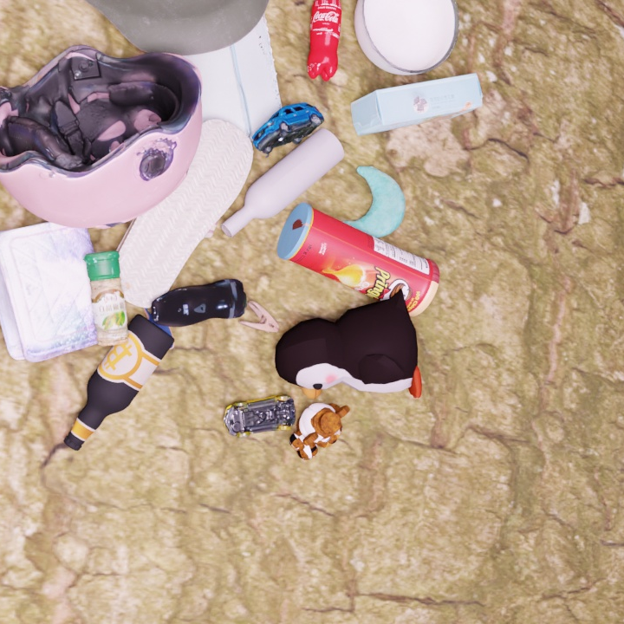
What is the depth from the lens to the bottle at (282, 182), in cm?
106.4
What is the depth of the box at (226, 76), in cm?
104.4
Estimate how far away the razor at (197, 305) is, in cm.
101.1
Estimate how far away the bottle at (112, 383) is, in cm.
98.3
